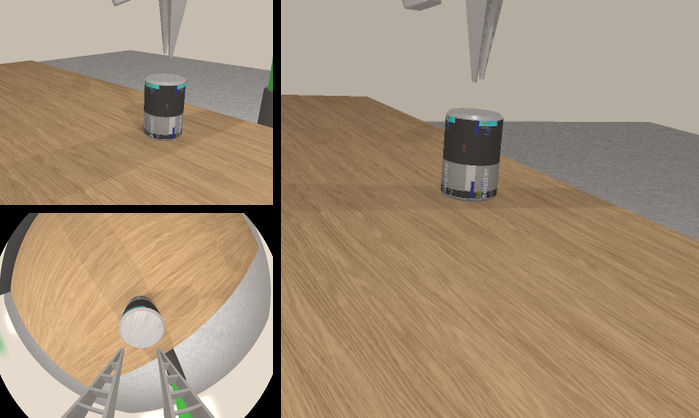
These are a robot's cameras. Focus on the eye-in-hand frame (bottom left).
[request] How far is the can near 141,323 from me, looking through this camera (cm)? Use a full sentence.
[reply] The z-distance from the camera to the can near 141,323 is 13.4 cm.
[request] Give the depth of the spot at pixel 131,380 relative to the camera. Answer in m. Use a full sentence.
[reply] The spot at pixel 131,380 has a depth from the camera of 1.478 m.
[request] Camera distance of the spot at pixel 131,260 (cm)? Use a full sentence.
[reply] Relative to the camera, the spot at pixel 131,260 sits at a depth of 19.6 cm.
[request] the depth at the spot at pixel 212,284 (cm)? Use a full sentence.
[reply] In camera coordinates, the spot at pixel 212,284 has a depth of 20.7 cm.
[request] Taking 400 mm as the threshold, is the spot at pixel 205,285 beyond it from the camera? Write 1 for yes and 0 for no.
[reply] 0
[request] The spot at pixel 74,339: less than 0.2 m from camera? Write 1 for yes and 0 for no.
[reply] 0
